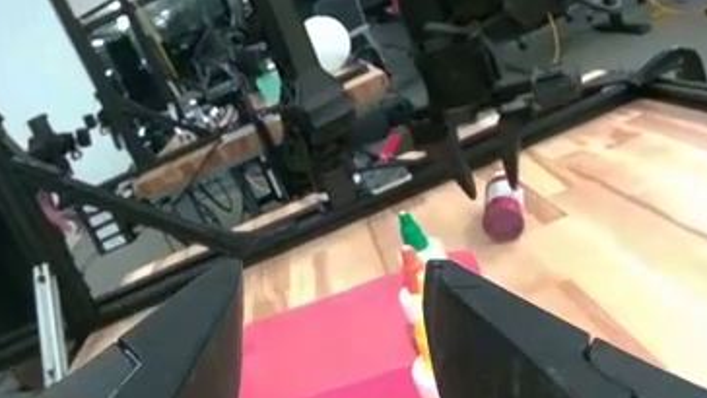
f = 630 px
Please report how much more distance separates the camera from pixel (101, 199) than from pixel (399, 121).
0.158 m
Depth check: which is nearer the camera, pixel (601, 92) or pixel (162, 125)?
pixel (601, 92)
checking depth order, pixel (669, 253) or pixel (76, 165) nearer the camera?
pixel (669, 253)
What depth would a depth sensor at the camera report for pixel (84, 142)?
2.119 m
